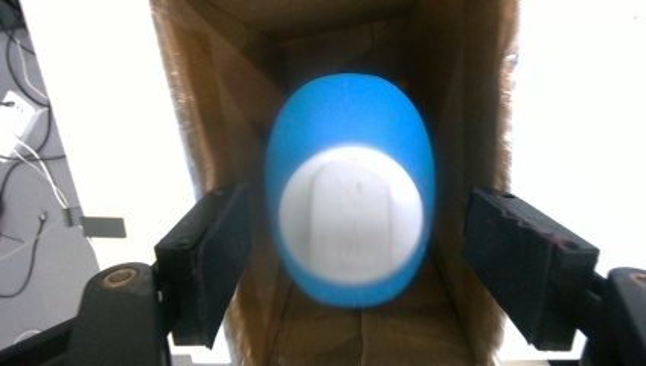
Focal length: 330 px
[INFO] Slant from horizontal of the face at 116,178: 0°
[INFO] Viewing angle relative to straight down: 18°
